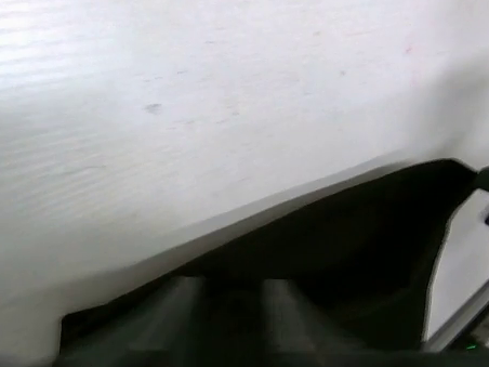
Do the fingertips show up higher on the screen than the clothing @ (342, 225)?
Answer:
no
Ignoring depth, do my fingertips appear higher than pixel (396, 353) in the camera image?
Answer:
yes
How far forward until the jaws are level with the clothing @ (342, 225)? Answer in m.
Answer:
0.087
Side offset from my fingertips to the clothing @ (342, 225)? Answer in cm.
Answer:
right: 6.2
